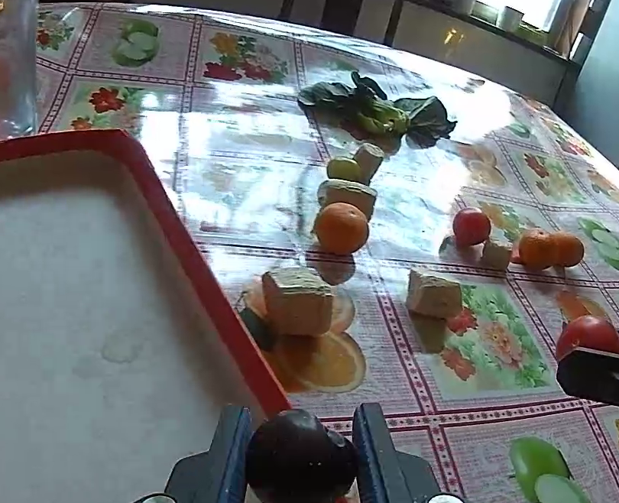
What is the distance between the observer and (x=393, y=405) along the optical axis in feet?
0.728

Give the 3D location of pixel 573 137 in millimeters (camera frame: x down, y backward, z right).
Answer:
(-193, -661, 424)

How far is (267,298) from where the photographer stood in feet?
0.769

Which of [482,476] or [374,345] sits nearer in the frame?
[482,476]

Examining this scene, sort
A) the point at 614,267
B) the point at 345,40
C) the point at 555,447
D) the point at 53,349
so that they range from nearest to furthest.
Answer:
the point at 53,349, the point at 555,447, the point at 614,267, the point at 345,40

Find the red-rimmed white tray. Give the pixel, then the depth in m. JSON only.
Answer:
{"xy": [17, 329], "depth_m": 0.194}

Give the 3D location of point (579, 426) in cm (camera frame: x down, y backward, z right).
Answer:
(10.3, -24.1, 16.8)

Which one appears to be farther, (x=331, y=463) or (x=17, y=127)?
(x=17, y=127)

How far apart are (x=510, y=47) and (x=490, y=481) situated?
1.899 metres

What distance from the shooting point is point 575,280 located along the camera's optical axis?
379 millimetres

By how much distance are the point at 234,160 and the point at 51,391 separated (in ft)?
0.787

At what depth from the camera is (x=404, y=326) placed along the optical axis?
27.1 cm

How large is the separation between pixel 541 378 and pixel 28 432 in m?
0.286

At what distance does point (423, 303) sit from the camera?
0.270 meters

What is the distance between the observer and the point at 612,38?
1472 millimetres

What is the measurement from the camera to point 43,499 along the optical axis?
0.139 meters

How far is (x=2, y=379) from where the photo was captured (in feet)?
0.563

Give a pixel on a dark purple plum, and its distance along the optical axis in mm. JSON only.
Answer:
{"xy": [299, 463], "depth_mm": 101}

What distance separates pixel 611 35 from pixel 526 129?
4.788ft
